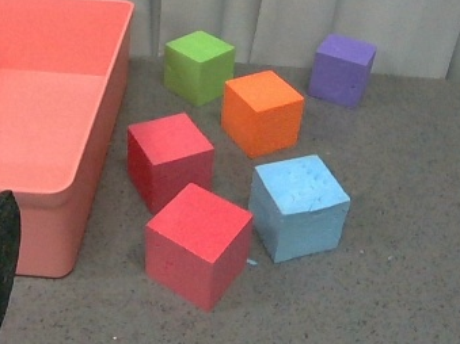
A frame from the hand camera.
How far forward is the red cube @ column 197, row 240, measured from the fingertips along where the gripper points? 214 millimetres
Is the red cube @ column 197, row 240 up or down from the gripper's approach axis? down
